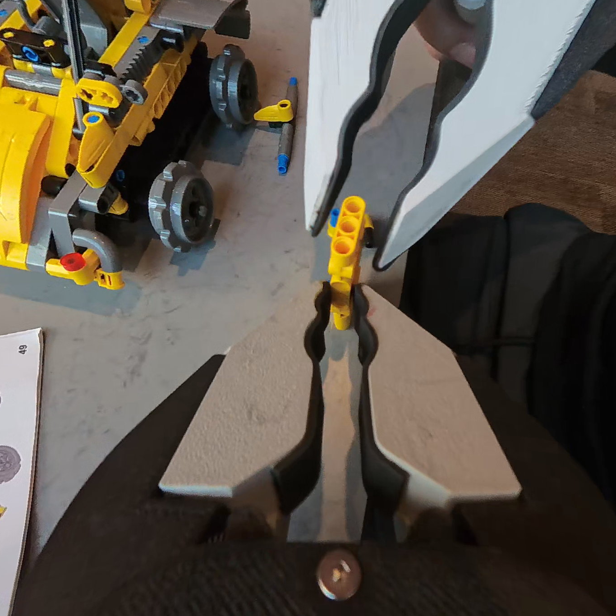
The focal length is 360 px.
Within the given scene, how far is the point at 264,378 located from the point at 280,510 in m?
0.029

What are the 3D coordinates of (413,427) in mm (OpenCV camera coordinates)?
(22, 25, 73)

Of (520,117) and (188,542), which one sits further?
(520,117)

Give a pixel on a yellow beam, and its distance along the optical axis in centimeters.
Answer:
[346,244], 12.2 centimeters

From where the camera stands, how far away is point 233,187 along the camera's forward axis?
206 millimetres

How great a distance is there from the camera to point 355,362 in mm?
163

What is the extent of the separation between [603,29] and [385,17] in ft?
0.190

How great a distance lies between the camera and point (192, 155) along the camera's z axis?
0.708ft

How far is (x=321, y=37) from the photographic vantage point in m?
0.113

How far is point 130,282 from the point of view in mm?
184

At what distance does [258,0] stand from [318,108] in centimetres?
22.4

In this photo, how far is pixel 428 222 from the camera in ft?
0.399

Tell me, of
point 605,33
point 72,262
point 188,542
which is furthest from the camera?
point 72,262

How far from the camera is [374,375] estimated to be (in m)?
0.087

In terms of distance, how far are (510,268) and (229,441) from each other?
0.283 m

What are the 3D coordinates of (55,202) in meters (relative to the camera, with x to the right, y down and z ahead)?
(-0.098, -0.041, 0.156)

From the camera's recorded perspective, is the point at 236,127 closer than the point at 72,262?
No

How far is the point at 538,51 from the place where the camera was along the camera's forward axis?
0.315 ft
